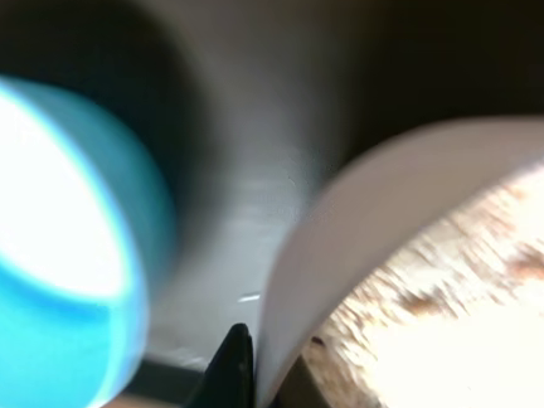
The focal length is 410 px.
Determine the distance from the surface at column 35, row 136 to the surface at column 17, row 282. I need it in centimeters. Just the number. 6.8
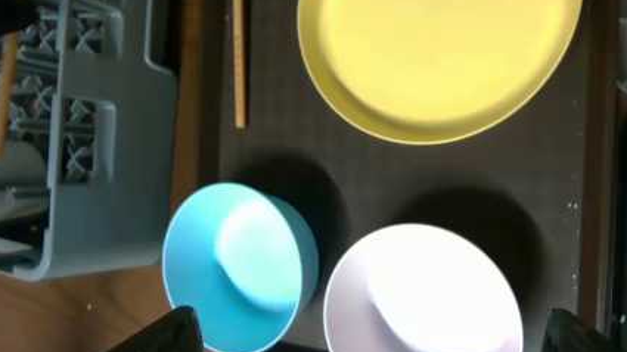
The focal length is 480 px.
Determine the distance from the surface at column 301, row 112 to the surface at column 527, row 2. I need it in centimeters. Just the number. 17.4
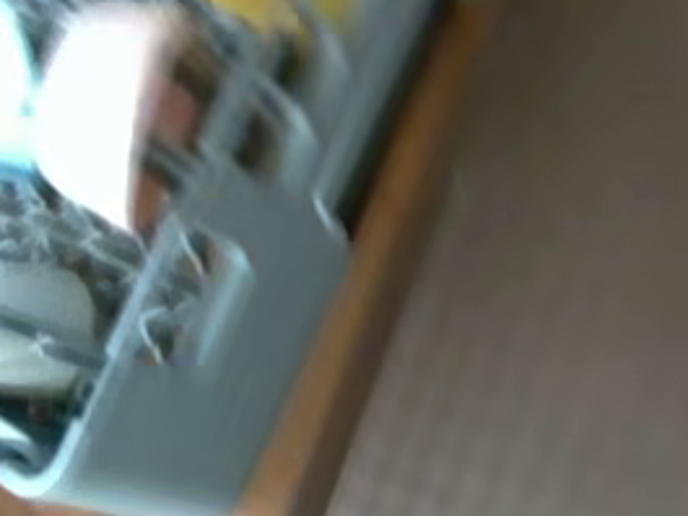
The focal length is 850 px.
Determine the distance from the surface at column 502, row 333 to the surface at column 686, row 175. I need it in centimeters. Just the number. 10.5
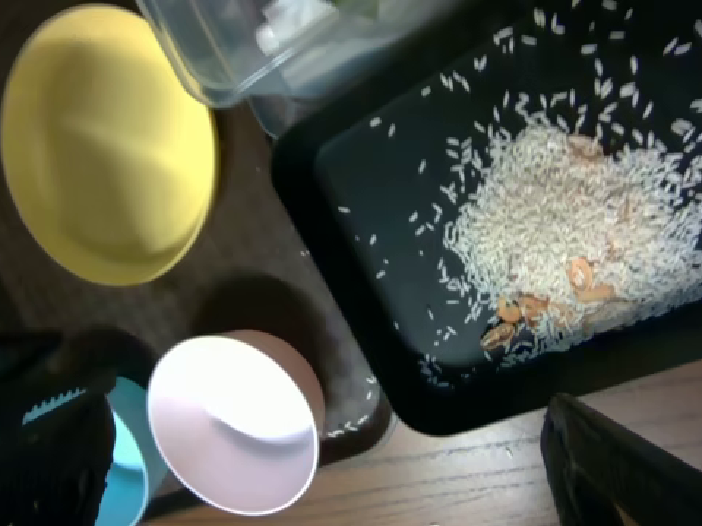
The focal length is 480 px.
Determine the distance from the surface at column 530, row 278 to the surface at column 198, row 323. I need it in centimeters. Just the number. 22.4
